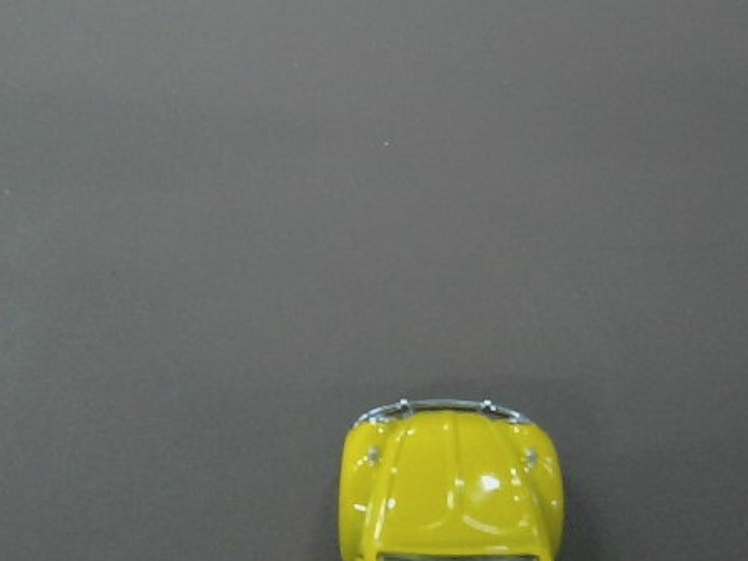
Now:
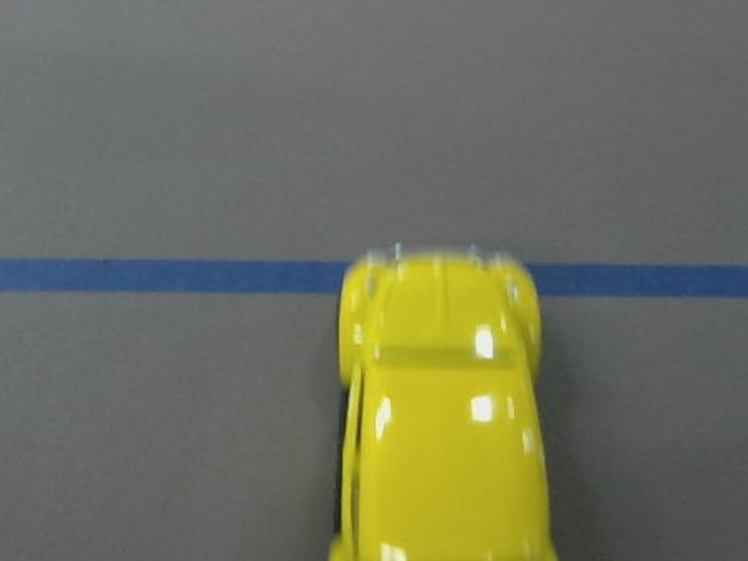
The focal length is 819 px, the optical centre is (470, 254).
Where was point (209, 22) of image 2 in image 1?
[228, 249]
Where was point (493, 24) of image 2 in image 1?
[558, 241]
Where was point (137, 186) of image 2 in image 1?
[151, 479]
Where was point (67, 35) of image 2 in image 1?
[62, 271]
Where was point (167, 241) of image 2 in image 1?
[191, 558]
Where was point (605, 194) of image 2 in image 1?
[713, 472]
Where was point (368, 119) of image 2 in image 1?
[423, 376]
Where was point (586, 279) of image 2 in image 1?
out of view
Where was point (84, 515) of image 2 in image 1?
out of view
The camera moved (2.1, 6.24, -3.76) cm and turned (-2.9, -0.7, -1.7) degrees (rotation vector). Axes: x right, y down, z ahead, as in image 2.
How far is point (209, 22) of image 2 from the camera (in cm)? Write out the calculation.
Match in image 1: (228, 249)
Lens distortion: small
Without the rotation = (228, 249) rotated by (2.9, 0.7, 1.7) degrees = (239, 201)
Parallax in y = 201 - 22 = 179 px
Pixels from centre = 201 - 254 = -53 px
Depth = (focal length * move down - pixels from centre * move ahead) / parallax = (819 * 6.24 - (-53) * (-3.76)) / 179 = (5110.56 - 199.28) / 179 = 4911.28 / 179 = 27.4 cm
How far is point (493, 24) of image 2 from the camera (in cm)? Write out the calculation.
Match in image 1: (558, 241)
Lens distortion: small
Without the rotation = (558, 241) rotated by (2.9, 0.7, 1.7) degrees = (569, 202)
Parallax in y = 202 - 24 = 178 px
Pixels from centre = 202 - 254 = -52 px
Depth = (focal length * move down - pixels from centre * move ahead) / parallax = (819 * 6.24 - (-52) * (-3.76)) / 178 = (5110.56 - 195.52) / 178 = 4915.04 / 178 = 27.6 cm
